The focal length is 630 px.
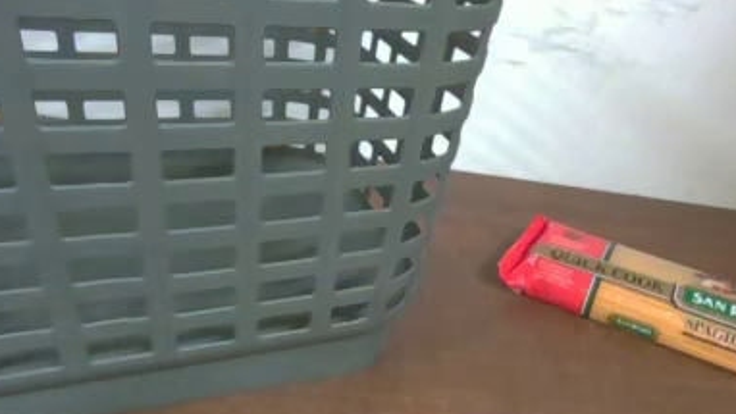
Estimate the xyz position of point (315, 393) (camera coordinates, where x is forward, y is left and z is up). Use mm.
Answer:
(340, 28, -102)

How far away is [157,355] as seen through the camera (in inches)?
11.50

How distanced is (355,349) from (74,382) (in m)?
0.14

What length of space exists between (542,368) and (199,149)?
0.25 meters

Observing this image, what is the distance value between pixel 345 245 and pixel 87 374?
12.8 centimetres

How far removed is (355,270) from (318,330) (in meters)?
0.04

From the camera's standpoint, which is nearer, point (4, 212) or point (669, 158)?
point (4, 212)

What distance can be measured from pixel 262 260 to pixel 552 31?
0.39 m

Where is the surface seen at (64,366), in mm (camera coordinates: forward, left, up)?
(279, 130, -70)

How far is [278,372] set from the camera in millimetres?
335

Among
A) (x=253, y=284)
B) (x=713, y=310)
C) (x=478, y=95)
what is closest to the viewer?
(x=253, y=284)

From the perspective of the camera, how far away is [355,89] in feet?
0.80

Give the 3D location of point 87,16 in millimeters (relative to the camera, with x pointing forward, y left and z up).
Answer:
(199, 83, 57)

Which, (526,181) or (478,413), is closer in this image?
(478,413)

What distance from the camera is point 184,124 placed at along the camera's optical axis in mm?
230

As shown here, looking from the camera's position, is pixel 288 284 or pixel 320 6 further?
pixel 288 284

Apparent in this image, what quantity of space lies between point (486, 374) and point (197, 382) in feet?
0.53

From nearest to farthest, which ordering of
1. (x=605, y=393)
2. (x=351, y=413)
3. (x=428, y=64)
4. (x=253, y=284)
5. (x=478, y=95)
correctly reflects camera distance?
(x=428, y=64)
(x=253, y=284)
(x=351, y=413)
(x=605, y=393)
(x=478, y=95)

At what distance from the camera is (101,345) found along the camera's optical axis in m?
0.29

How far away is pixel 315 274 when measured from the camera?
0.970 feet

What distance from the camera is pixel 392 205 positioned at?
0.29m

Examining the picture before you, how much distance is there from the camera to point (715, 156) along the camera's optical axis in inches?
23.32

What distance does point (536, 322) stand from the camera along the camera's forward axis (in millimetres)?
411
